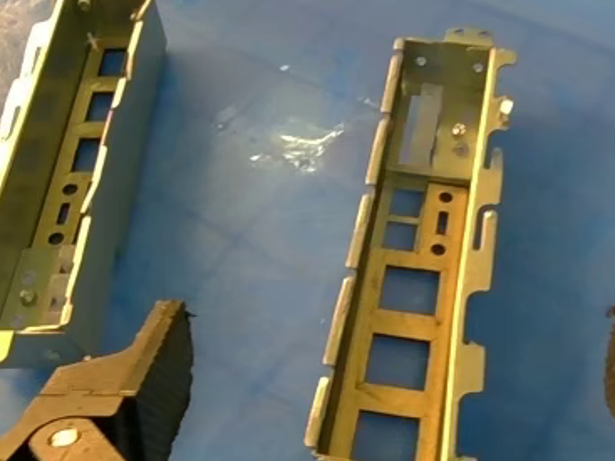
the spot at pixel (215, 334) camera depth: 193 millimeters.
measured depth of the spot at pixel (419, 72): 214 millimeters.
closer: the spot at pixel (604, 143) or the spot at pixel (131, 384): The spot at pixel (131, 384).
d(the spot at pixel (525, 213), the spot at pixel (419, 72)): 51 millimeters.
the spot at pixel (198, 196) depth value: 216 millimeters.
the spot at pixel (525, 213) depth from viewpoint: 203 millimeters.
measured depth of the spot at pixel (84, 111): 223 millimeters.
